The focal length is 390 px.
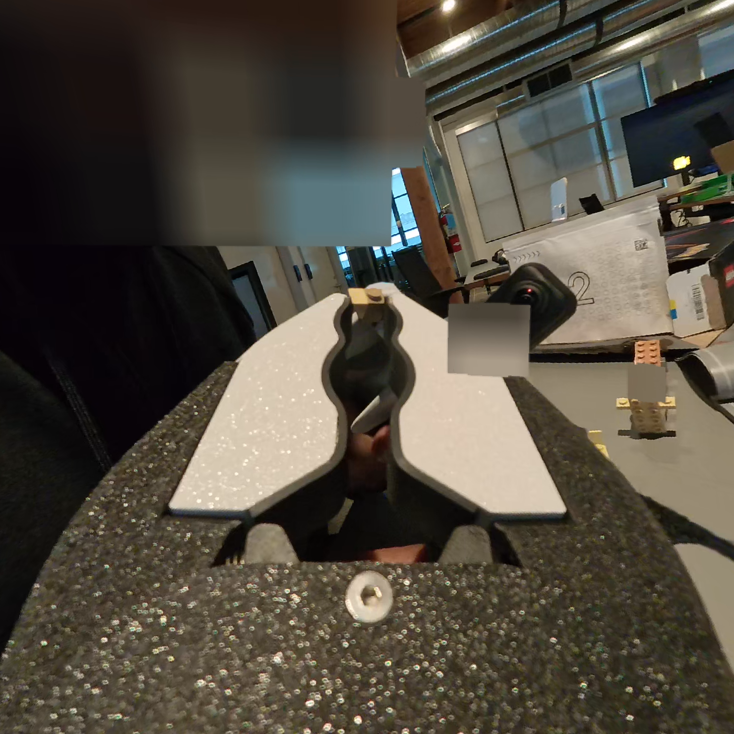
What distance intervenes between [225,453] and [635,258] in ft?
1.54

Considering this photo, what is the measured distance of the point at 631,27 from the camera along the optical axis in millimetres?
4228

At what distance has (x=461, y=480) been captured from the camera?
0.232 ft

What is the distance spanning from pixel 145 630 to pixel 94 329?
0.22m

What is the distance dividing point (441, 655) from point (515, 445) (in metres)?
0.04

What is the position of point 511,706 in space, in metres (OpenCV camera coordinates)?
(0.015, 0.035, 0.045)

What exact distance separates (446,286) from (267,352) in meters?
3.23

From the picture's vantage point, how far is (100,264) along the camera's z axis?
0.23 m

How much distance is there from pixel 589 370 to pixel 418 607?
1.346 ft

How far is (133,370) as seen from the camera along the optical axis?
0.778 feet

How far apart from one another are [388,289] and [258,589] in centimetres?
12.2

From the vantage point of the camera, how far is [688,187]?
354.2 centimetres

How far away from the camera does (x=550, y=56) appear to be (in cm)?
437.1

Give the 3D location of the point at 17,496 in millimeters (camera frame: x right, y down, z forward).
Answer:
(-144, 52, 169)

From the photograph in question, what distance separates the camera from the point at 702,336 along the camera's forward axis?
0.38 m

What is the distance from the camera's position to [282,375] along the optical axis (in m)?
0.09

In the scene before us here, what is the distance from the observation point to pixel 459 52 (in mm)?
3846

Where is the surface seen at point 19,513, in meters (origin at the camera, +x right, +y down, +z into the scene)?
(-0.141, 0.058, 0.167)
